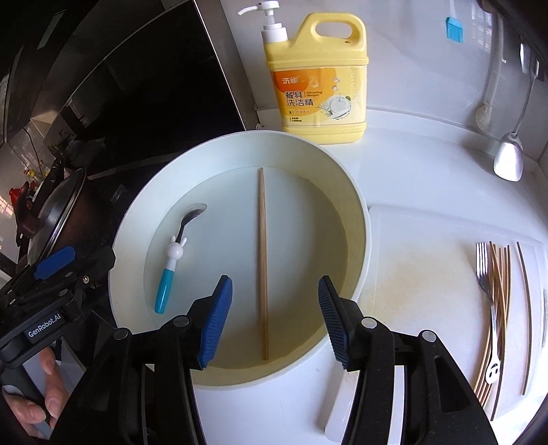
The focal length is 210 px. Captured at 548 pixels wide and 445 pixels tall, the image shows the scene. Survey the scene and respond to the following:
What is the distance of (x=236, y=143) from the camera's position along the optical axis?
0.261 meters

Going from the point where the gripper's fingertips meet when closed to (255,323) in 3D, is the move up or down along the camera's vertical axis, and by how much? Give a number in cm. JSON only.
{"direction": "down", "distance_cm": 4.9}

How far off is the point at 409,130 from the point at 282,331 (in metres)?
0.395

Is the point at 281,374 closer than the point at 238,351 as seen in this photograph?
Yes

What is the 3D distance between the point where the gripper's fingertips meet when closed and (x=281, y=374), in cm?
5.6

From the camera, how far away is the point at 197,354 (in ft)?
0.207

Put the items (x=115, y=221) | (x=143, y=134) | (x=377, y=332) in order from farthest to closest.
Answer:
(x=143, y=134) → (x=115, y=221) → (x=377, y=332)

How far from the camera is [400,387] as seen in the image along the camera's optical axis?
134 millimetres

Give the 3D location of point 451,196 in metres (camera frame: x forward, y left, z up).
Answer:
(0.225, -0.259, 0.055)

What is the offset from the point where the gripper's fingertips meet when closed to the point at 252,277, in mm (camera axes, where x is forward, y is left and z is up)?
(82, 24, -8)

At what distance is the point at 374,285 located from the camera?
0.630ft

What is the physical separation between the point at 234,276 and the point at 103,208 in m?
0.226

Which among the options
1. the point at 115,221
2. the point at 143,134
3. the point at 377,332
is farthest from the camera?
the point at 143,134

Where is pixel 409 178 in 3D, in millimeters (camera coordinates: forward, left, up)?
(256, -195, 81)

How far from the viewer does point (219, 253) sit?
0.233m

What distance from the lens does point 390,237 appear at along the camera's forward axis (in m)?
0.212

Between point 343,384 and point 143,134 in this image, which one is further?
point 143,134

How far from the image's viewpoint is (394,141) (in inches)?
11.79

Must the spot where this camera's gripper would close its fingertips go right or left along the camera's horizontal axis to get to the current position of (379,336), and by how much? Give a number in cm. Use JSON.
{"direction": "right", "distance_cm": 3.7}

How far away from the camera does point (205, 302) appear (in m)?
0.090

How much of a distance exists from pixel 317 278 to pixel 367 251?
0.068 meters

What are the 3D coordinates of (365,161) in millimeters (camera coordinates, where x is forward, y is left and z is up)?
(288, -137, 111)

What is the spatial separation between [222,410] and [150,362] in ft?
0.557

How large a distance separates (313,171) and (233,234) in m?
0.120

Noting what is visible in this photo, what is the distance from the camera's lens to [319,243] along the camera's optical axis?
215mm

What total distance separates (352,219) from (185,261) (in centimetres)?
19.3

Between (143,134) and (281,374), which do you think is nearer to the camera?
(281,374)
